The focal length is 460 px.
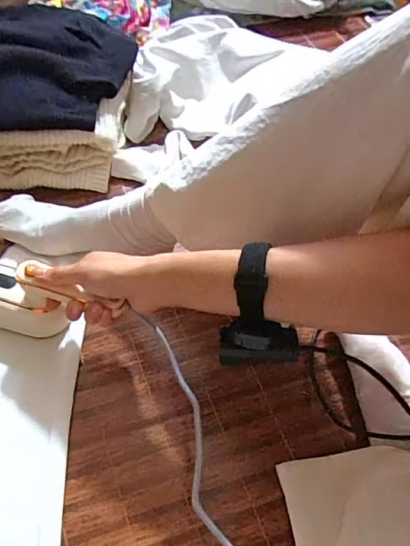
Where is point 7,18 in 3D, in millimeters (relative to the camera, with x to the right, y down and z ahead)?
(-291, -363, 677)

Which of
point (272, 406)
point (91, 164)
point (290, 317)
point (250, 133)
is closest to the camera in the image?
point (290, 317)

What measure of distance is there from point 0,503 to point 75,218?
33.3 centimetres

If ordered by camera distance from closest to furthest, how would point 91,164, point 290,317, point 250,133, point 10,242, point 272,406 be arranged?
point 290,317, point 250,133, point 272,406, point 10,242, point 91,164

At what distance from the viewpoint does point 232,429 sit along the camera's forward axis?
0.499 meters

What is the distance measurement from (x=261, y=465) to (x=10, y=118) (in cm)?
53.7

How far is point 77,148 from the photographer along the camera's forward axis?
0.654 metres

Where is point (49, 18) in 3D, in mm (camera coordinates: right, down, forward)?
(-233, -368, 696)

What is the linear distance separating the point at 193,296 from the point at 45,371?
21.2cm

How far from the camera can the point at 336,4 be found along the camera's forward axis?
0.917 meters

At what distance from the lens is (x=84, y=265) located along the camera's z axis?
0.439m

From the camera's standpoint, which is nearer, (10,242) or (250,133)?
(250,133)

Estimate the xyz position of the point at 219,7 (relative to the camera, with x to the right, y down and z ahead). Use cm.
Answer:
(1.8, -47.1, 89.9)

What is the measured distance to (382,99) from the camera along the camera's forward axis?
341mm

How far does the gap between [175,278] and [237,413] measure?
0.192m

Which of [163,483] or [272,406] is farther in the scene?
[272,406]

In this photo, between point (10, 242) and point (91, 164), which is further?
point (91, 164)

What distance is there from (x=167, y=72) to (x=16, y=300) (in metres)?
0.410

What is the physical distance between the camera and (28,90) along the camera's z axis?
0.627 metres

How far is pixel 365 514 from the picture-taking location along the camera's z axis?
0.419 meters

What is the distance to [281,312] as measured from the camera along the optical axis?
385 millimetres

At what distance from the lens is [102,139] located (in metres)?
0.641

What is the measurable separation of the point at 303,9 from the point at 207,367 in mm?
714
